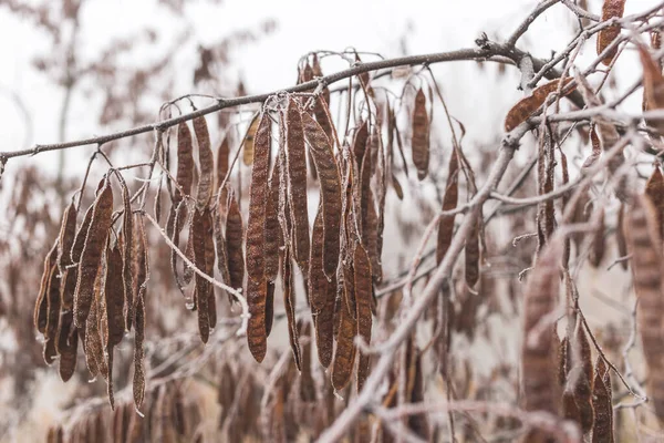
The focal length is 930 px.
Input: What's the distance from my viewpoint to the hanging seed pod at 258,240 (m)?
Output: Roughly 0.429 m from the viewpoint.
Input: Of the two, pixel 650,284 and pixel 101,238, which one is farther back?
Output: It would be pixel 101,238.
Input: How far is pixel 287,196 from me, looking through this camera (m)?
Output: Close to 0.426 m.
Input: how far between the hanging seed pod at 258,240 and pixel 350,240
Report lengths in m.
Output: ~0.042 m
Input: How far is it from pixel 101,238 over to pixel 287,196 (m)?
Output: Around 0.101 m.
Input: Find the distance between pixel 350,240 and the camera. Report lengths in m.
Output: The camera is 0.429 m from pixel 350,240.
